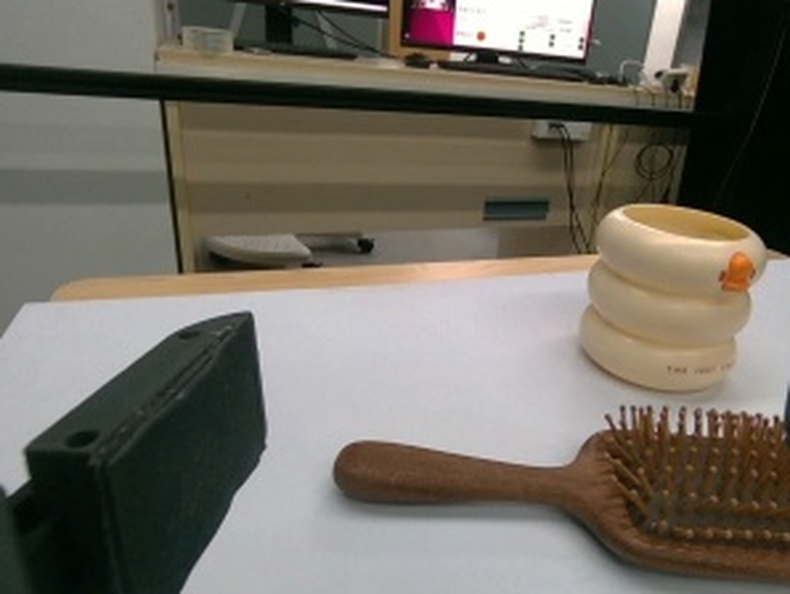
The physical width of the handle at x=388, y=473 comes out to 2.0 centimeters.
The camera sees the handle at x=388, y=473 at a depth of 24.6 centimeters.
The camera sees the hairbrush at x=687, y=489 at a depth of 23.5 centimeters.
